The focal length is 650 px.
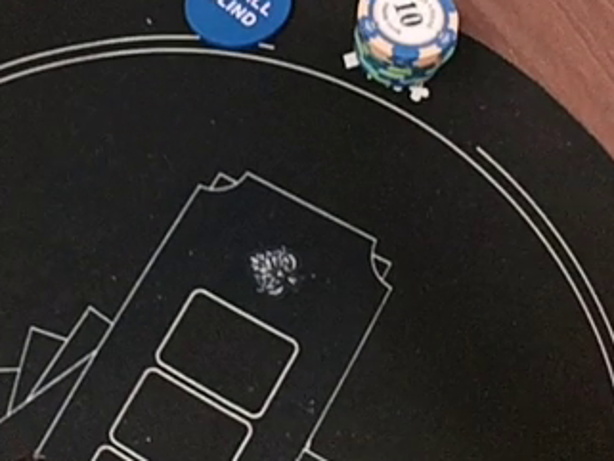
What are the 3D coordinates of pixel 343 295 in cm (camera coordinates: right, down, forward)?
(1.4, 2.5, 24.8)

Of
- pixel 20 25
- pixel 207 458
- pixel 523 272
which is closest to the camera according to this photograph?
pixel 207 458

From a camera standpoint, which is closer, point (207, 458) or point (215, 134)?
point (207, 458)

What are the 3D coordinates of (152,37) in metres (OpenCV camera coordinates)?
(-0.070, -0.086, 0.277)

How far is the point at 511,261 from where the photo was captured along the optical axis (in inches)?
9.97

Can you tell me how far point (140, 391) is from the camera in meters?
0.24

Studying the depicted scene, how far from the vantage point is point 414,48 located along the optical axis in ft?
0.78

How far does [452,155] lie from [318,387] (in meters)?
0.11

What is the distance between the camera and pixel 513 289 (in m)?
0.25

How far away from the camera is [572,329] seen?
0.805 feet

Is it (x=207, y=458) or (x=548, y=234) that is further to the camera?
(x=548, y=234)

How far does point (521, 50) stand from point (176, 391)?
21.2 centimetres

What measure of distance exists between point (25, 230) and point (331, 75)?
0.15m

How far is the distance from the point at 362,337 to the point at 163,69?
141 millimetres

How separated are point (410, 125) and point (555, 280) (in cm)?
8.9

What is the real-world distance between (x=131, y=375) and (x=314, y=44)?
0.523ft

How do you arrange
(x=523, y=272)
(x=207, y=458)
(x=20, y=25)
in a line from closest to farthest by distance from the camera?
(x=207, y=458)
(x=523, y=272)
(x=20, y=25)

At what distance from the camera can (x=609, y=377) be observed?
24.0 cm

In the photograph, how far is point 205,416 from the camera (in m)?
0.23

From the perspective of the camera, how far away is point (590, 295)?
0.25 metres

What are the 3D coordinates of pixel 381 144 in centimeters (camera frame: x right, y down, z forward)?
(3.1, -3.5, 26.6)

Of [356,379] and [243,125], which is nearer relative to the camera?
[356,379]

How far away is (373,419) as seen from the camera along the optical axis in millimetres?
235
